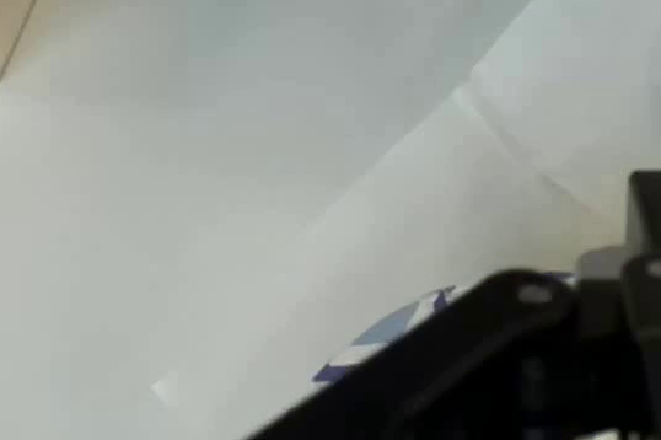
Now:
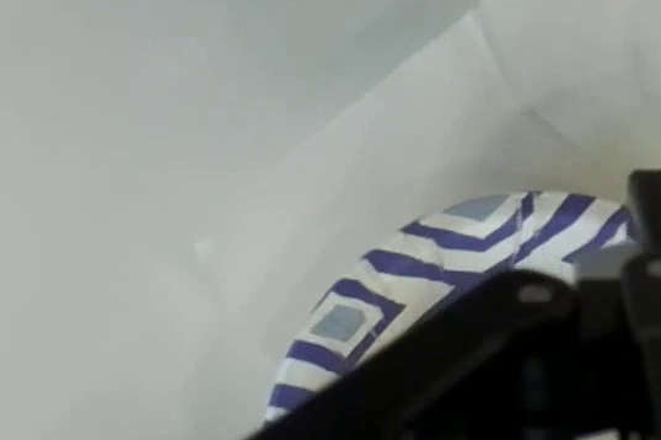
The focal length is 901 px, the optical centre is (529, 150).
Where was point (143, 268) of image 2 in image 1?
[159, 398]
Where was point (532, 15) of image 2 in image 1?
[540, 79]
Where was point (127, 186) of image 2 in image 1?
[144, 314]
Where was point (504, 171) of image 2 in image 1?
[516, 251]
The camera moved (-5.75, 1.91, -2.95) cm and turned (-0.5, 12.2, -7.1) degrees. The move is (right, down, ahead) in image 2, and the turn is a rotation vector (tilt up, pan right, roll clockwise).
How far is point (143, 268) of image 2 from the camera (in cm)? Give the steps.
In image 1: (159, 398)
Lens distortion: small
Corrected for the turn = (159, 398) rotated by (0.5, -12.2, 7.1) degrees = (-122, 354)
Shift in x = -122 - 143 = -265 px
Pixels from centre = -122 - 529 = -651 px
Depth = (focal length * move right - pixels from centre * move ahead) / shift = (901 * (-5.75) - (-651) * (-2.95)) / (-265) = (-5180.75 - 1920.45) / (-265) = -7101.2 / (-265) = 26.8 cm
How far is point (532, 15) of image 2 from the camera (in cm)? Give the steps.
In image 1: (540, 79)
Lens distortion: small
Corrected for the turn = (540, 79) rotated by (0.5, -12.2, 7.1) degrees = (356, 59)
Shift in x = 356 - 532 = -176 px
Pixels from centre = 356 - 529 = -173 px
Depth = (focal length * move right - pixels from centre * move ahead) / shift = (901 * (-5.75) - (-173) * (-2.95)) / (-176) = (-5180.75 - 510.35) / (-176) = -5691.1 / (-176) = 32.3 cm
